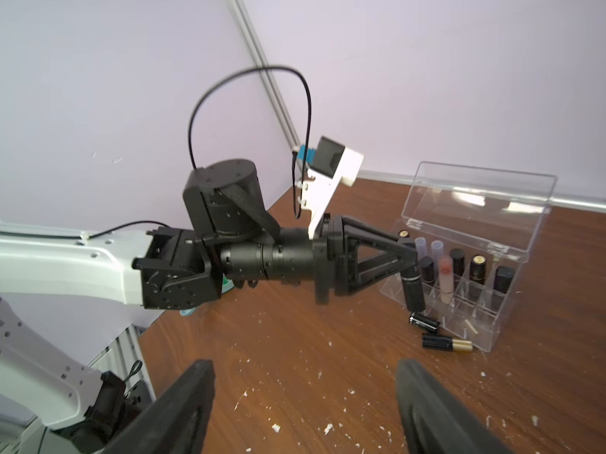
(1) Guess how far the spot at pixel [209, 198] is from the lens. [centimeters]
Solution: The spot at pixel [209, 198] sits 23.6 cm from the camera.
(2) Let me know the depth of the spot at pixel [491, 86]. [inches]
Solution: The depth of the spot at pixel [491, 86] is 17.6 in.
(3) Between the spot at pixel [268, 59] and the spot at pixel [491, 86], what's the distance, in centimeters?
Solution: Between the spot at pixel [268, 59] and the spot at pixel [491, 86], the distance is 56.5 cm.
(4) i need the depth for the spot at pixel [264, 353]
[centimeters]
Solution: Relative to the camera, the spot at pixel [264, 353] sits at a depth of 49.0 cm.
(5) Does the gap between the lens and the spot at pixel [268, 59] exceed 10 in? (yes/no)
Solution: Yes
